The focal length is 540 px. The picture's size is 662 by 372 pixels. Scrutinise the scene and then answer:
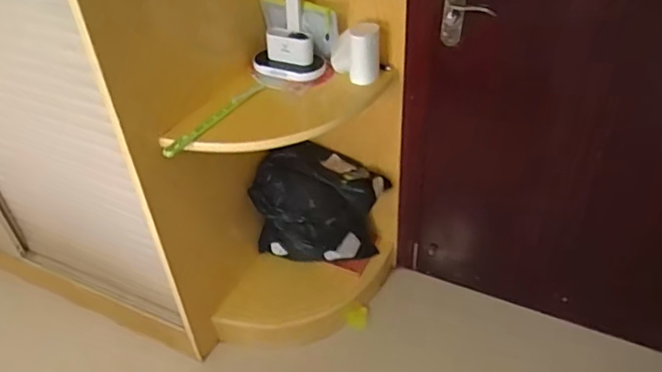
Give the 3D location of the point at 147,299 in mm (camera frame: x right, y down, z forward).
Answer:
(-636, 392, 1864)

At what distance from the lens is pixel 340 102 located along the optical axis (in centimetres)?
138.3

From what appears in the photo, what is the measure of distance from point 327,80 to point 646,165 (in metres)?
0.878

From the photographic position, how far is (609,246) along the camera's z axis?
5.217 feet

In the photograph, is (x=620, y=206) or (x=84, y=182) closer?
(x=620, y=206)

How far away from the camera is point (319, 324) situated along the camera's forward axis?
172.3 cm

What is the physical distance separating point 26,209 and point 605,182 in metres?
1.833

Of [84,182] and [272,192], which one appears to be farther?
[84,182]

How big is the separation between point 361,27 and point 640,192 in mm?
889

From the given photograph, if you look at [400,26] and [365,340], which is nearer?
[400,26]

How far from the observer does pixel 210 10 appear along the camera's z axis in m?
1.417

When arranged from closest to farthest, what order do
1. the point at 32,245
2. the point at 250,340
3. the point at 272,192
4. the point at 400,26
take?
the point at 400,26, the point at 272,192, the point at 250,340, the point at 32,245

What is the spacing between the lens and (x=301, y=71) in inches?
54.04

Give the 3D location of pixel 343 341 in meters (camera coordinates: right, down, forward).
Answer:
(0.040, 0.494, 1.718)

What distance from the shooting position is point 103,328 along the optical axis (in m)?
1.864

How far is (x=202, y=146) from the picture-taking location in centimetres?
120.1

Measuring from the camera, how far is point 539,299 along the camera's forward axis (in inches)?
69.94

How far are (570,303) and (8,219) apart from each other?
1849mm

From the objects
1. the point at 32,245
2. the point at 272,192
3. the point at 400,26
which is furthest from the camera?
the point at 32,245

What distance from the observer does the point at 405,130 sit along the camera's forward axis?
1550mm

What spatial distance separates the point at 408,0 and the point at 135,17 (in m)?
0.694

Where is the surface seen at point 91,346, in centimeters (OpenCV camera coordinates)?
(-82.2, 55.1, 185.1)

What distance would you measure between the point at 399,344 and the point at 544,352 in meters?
0.432
